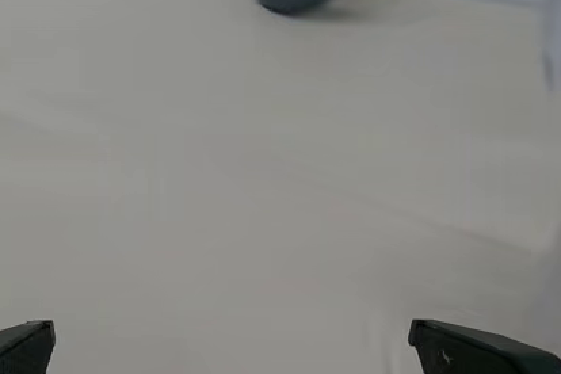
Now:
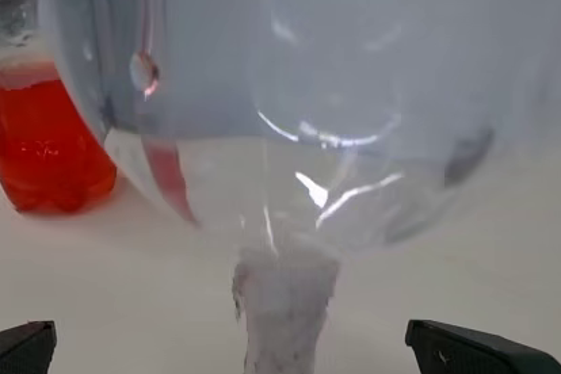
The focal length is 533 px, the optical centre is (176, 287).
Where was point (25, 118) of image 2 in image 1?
out of view
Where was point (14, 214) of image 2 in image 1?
out of view
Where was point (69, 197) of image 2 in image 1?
out of view
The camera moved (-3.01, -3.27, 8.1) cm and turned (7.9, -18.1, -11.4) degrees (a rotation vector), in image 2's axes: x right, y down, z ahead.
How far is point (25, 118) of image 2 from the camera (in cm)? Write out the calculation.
Match in image 1: out of view, so can't triangulate
Depth ≈ 24.0 cm
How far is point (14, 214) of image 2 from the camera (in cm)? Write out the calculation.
Match in image 1: out of view, so can't triangulate
Depth ≈ 27.6 cm
